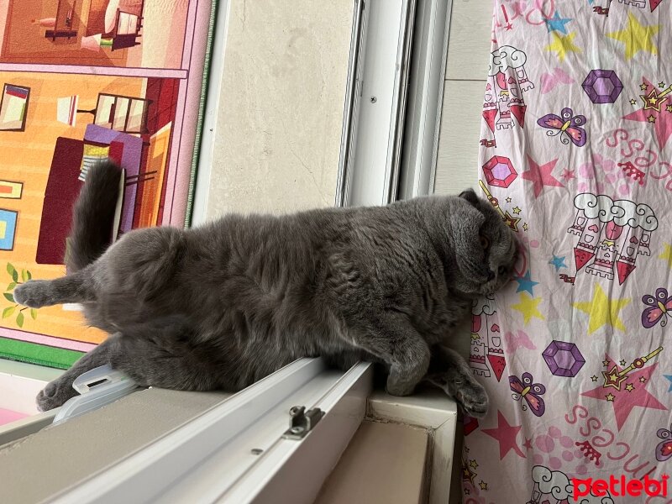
Q: length the gray cat please
(in mm)
A: 520
Q: Need depth of the gray cat from the camera. (in mm)
A: 641
